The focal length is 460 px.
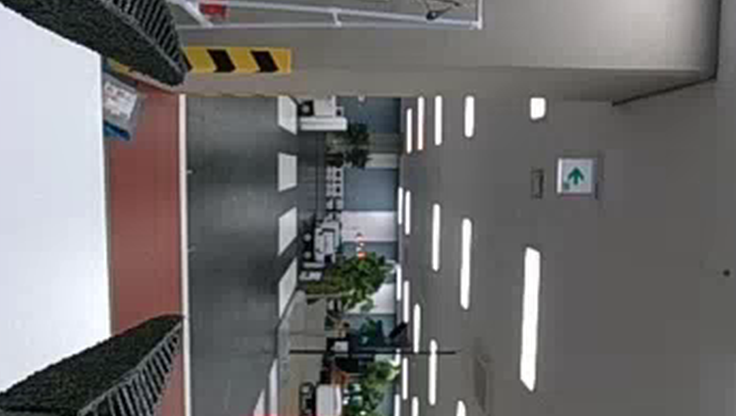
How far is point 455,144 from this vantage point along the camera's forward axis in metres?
7.342

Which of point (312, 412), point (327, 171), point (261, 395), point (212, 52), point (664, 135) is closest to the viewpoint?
point (212, 52)

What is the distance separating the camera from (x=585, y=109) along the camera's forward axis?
321.4 centimetres

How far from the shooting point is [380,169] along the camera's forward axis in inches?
451.20

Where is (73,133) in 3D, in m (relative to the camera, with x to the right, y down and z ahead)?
(-0.292, -0.074, 0.452)

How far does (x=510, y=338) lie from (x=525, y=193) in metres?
1.508

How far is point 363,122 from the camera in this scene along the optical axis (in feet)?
37.428

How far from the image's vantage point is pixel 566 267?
3.505 meters

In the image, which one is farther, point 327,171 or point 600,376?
point 327,171

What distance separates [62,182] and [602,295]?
10.419ft

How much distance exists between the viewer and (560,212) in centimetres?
361.9

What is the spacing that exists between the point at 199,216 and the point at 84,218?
295.2cm

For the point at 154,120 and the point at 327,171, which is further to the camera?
the point at 327,171

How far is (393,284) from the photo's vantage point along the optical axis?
11.126 metres

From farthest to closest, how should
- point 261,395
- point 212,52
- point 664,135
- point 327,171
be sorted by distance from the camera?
point 327,171, point 261,395, point 664,135, point 212,52

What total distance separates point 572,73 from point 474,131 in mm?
4147

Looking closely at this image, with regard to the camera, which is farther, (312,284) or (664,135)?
(312,284)

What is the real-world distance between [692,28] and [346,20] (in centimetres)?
152.2

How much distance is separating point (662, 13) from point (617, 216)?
4.085 feet

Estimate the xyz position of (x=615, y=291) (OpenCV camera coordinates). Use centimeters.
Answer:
(152.0, 51.1, 283.5)

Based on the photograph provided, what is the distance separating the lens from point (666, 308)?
2.371m

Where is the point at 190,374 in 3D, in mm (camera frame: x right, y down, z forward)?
(-1214, 1142, 3174)

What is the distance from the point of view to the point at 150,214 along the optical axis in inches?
98.23
